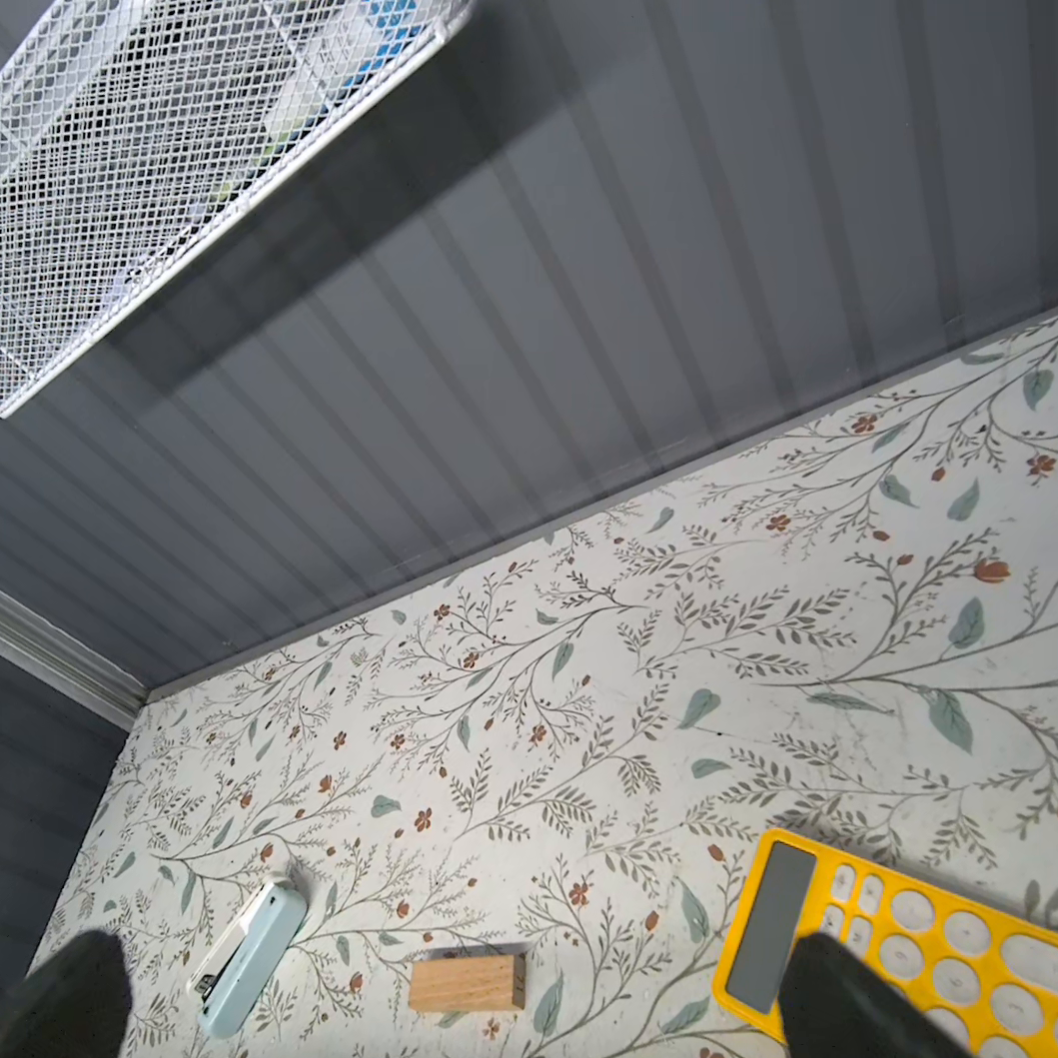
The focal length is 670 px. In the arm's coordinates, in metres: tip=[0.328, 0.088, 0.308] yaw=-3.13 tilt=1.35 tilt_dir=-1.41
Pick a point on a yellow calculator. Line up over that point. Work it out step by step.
Yellow calculator: pixel (1025, 992)
Spot straight below the gripper: below the image
Offset right in the image ≈ 0.087 m
Offset up in the image ≈ 0.058 m
Image right, in the arm's axes = (cos(yaw), sin(yaw)) = (cos(-3.13), sin(-3.13)) = (-1.000, -0.012)
Image up, in the arm's axes = (-sin(yaw), cos(yaw)) = (0.012, -1.000)
Move = offset right × image right + offset up × image up = 0.087 × (-1.000, -0.012) + 0.058 × (0.012, -1.000) = (-0.086, -0.059) m
Goal = tip + move = (0.328, 0.088) + (-0.086, -0.059) = (0.242, 0.029) m
Distance to move = √((-0.086)² + (-0.059)²) = 0.104 m
Lined up before moving (within 0.02 m)? 0.104 ≥ 0.02, so no
